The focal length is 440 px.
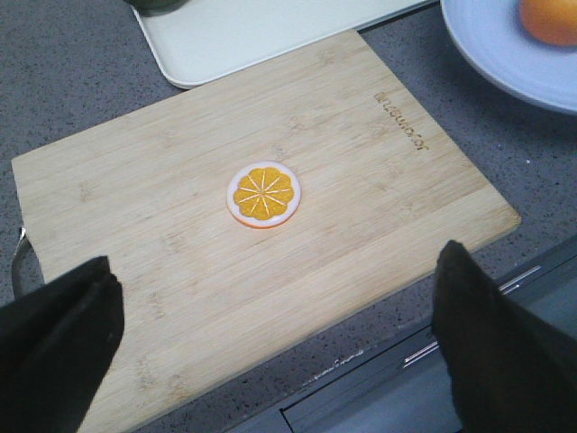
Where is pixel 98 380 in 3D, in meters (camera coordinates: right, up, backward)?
(-0.039, -0.037, -0.091)

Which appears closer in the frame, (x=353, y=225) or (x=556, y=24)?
(x=353, y=225)

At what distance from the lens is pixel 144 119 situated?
0.38m

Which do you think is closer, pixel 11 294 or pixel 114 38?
pixel 11 294

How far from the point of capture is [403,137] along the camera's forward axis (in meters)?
0.36

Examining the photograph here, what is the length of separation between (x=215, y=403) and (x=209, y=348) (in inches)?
1.28

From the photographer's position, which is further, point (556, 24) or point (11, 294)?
point (556, 24)

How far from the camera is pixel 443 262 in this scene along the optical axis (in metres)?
0.10

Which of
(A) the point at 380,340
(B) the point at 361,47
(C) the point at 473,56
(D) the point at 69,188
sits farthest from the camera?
(B) the point at 361,47

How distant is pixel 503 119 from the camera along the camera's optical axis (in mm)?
381

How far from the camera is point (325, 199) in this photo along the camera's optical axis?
1.100 ft

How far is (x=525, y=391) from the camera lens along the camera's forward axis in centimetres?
7.2

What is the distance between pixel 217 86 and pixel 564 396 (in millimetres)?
375

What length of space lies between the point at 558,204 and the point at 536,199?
15 mm

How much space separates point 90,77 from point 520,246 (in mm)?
409

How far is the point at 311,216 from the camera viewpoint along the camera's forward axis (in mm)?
328

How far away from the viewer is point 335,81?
0.39m

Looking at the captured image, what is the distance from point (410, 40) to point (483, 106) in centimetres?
10.3

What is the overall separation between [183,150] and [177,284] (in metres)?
0.12

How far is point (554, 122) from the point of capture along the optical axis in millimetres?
376

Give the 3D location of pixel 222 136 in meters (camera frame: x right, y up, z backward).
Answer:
(-0.056, 0.050, -0.371)

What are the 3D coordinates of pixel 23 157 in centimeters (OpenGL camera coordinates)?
(-21.9, 3.2, -36.8)

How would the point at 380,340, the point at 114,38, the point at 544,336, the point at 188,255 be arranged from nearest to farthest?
the point at 544,336
the point at 380,340
the point at 188,255
the point at 114,38
